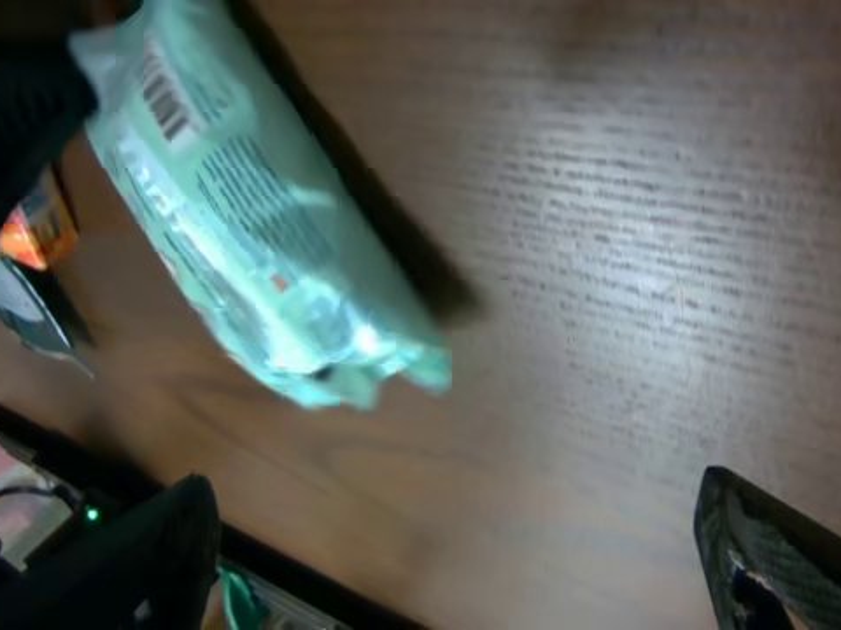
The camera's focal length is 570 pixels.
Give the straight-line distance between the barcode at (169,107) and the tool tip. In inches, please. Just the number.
4.8
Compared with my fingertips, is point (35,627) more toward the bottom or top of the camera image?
bottom
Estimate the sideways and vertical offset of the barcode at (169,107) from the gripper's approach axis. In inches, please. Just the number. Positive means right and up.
[-2.8, 2.3]
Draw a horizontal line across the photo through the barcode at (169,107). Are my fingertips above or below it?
below
